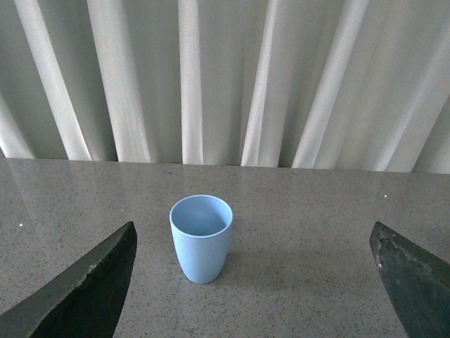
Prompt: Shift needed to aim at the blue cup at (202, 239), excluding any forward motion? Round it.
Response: left: 1in / down: 6in

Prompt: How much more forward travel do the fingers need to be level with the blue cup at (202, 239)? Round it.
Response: 6in

